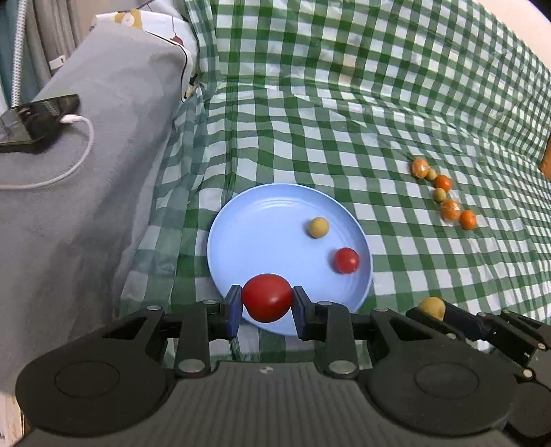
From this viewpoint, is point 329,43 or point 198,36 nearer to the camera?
point 198,36

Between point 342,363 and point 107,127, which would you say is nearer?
point 342,363

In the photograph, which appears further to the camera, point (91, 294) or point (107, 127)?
point (107, 127)

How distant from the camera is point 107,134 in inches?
8.67

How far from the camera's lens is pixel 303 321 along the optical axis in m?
0.103

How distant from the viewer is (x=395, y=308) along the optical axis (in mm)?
292

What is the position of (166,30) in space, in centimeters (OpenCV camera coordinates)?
(-20.6, -40.2, 36.8)

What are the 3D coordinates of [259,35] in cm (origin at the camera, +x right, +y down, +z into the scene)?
(-2.2, -43.2, 45.0)

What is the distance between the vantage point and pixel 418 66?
490 millimetres

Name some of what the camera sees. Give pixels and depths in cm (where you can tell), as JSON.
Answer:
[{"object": "black phone", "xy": [34, 118]}, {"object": "light blue plate", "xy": [255, 234], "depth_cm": 31.8}, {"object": "orange cushion", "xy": [546, 158]}, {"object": "small red tomato", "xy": [346, 260], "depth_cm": 29.9}, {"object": "small tan fruit", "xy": [318, 227], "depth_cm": 32.1}, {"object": "grey cushioned armrest", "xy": [86, 179], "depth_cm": 19.1}]

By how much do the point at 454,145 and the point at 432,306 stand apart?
0.588m

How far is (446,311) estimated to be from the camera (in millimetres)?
158

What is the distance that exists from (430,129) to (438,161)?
0.124m

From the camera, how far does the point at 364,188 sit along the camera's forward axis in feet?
1.307

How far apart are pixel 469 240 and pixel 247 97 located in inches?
20.60

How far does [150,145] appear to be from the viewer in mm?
318

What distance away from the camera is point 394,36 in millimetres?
438

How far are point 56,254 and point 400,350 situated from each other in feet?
0.750
